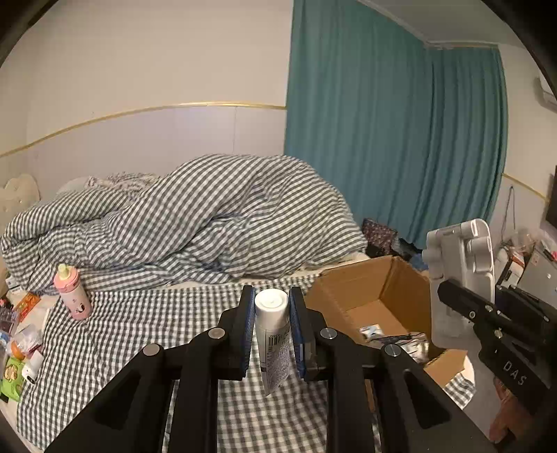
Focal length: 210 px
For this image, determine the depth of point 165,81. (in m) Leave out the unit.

0.949

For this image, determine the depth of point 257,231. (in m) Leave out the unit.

0.574

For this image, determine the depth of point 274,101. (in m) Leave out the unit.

1.208

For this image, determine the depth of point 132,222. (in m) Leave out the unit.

0.476

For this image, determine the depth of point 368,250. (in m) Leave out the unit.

1.847

